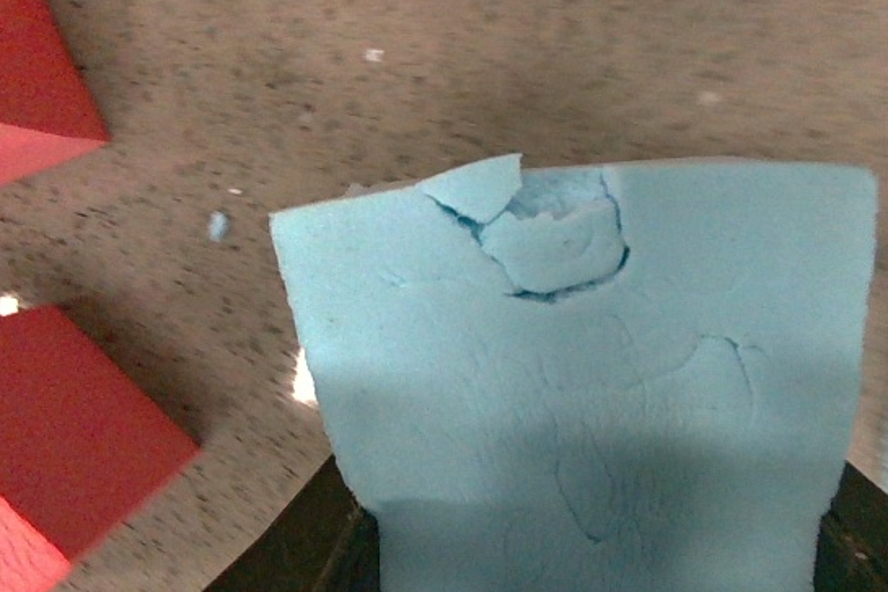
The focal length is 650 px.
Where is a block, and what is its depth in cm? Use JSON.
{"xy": [587, 387], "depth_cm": 6.8}
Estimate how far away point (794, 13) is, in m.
0.17
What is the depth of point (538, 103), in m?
0.17
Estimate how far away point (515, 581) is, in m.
0.07
